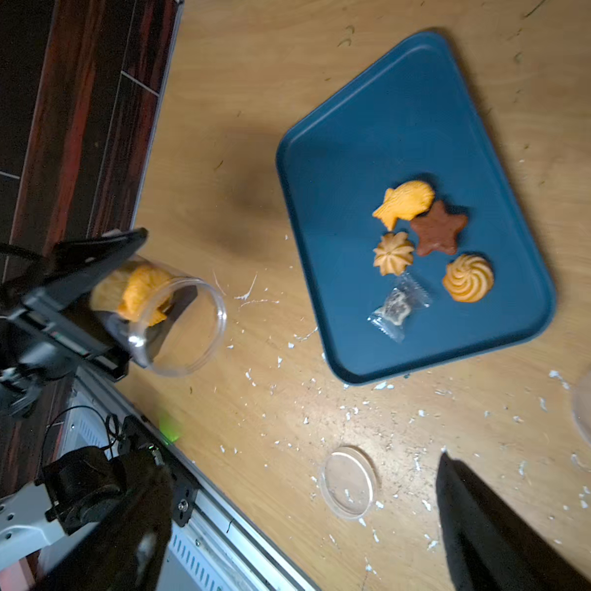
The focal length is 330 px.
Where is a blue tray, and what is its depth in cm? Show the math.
Pixel: (398, 128)
Opposite edges: (341, 89), (455, 359)
Size in the image = sqrt((455 - 341)^2 + (359 - 89)^2) = 293 px
Physical size: about 30.7 cm
Depth = focal length * physical size / size in the image = 330 * 30.7 / 293 = 34.6 cm
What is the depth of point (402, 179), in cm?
34.9
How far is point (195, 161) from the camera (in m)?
0.539
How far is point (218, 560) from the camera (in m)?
0.452
